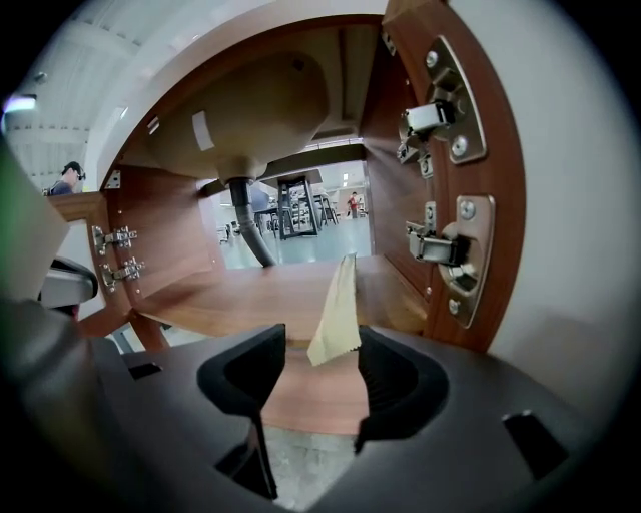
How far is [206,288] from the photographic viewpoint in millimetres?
266

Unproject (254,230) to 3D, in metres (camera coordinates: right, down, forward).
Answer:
(-0.137, -0.046, 0.293)

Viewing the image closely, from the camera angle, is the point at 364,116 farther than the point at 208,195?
No

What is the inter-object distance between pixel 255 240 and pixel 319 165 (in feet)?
0.94

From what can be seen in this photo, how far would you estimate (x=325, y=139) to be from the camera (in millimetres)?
388

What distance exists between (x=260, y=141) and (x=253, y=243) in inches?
7.85

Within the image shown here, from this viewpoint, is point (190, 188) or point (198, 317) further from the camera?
point (190, 188)

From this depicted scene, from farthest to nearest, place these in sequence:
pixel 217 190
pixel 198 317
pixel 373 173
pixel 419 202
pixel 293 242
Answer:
pixel 293 242 → pixel 217 190 → pixel 373 173 → pixel 198 317 → pixel 419 202

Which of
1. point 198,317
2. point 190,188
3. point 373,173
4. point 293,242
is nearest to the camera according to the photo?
point 198,317

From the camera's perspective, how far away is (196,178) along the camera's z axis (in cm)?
40.8

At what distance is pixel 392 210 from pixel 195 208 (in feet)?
1.89

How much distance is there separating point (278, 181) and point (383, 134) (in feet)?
5.69

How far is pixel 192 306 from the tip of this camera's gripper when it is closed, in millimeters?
228

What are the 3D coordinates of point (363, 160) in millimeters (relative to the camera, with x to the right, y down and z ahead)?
(117, -262, 379)

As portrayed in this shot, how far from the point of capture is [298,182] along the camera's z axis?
5.870 ft

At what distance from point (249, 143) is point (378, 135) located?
0.734ft

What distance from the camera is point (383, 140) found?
0.667 feet

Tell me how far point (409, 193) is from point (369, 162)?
224 millimetres

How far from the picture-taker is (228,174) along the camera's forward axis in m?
0.24

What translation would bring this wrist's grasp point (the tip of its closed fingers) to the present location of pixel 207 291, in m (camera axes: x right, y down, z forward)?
(-0.216, 0.021, 0.144)

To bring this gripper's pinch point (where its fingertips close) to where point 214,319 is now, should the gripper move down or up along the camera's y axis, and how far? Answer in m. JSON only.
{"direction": "down", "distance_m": 0.033}

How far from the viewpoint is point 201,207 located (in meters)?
0.44

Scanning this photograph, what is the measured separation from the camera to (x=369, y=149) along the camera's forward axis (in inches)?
11.93

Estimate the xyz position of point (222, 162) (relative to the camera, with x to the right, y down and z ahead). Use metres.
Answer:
(-0.180, -0.165, 0.221)

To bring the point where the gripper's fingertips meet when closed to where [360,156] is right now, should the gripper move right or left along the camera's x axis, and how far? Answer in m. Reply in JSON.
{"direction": "right", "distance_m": 0.116}

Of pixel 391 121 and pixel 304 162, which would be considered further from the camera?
pixel 304 162

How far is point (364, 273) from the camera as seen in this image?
0.25 meters
